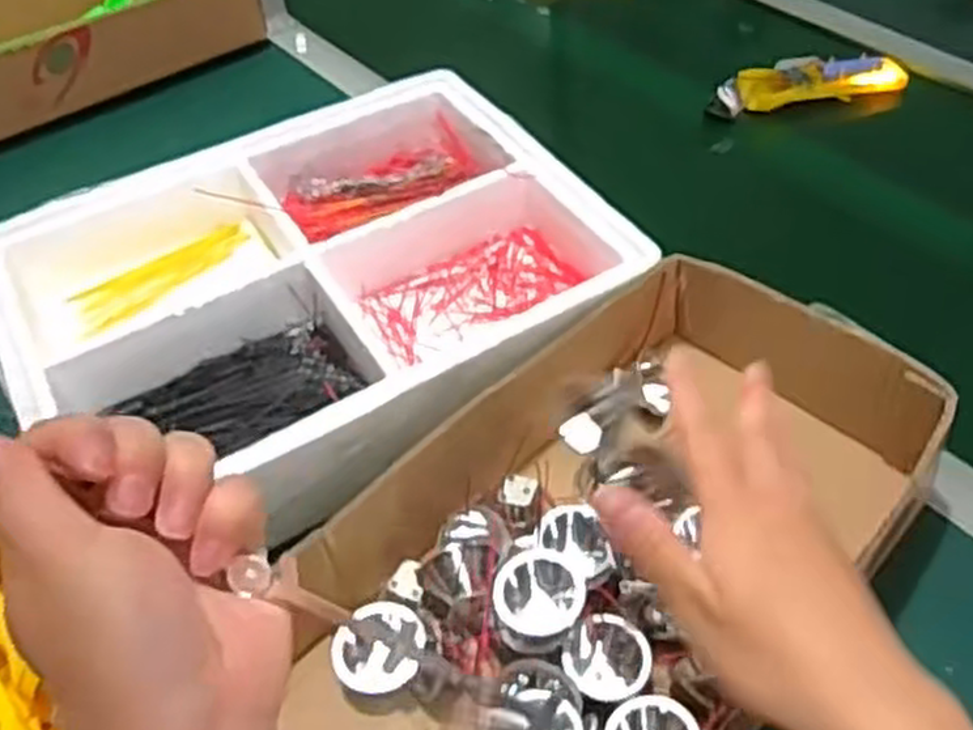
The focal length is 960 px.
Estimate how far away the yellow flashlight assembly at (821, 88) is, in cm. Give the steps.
Opposite edges: (711, 99), (908, 72)
Actual size ≈ 19.6 cm
Size in pixels = √((908 − 711)² + (99 − 72)²) = 199 px
Depth = focal length × actual size / size in pixels = 960 × 19.6 / 199 = 94.6 cm
